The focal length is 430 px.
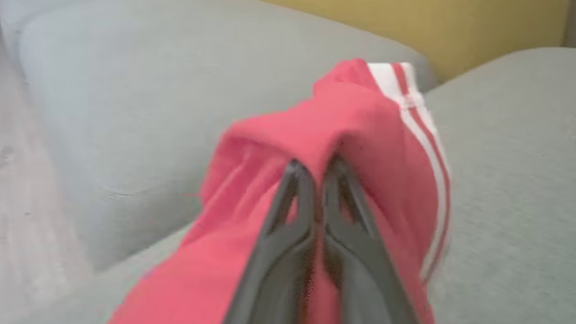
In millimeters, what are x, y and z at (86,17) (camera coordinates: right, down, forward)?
(-497, -358, 1056)

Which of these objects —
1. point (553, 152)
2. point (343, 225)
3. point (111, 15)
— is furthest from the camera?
point (111, 15)

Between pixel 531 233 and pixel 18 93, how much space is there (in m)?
1.906

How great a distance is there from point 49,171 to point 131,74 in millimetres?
648

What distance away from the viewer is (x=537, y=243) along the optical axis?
10.86 inches

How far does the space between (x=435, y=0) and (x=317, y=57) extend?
22.6 centimetres

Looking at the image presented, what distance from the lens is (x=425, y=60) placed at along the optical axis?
0.715 meters

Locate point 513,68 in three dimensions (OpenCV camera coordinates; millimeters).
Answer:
(296, -123, 529)

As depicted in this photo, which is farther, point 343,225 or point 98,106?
point 98,106

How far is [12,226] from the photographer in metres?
1.026

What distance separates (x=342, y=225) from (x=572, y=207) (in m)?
0.294

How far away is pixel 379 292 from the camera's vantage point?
0.221 ft

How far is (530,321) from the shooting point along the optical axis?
0.768 ft

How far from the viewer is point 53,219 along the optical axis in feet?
3.357

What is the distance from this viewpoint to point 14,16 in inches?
58.23

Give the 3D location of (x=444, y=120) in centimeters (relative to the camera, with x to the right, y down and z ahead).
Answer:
(16.5, -4.3, 43.3)

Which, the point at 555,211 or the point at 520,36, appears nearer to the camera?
the point at 555,211

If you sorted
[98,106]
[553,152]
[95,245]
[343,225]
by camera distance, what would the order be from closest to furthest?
1. [343,225]
2. [553,152]
3. [95,245]
4. [98,106]

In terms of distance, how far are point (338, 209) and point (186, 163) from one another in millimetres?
456

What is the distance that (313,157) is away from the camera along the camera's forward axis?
9.6 centimetres

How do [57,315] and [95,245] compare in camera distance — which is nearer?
[57,315]

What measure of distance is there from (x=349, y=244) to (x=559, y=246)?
0.859 ft

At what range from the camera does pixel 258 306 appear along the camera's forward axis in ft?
0.222
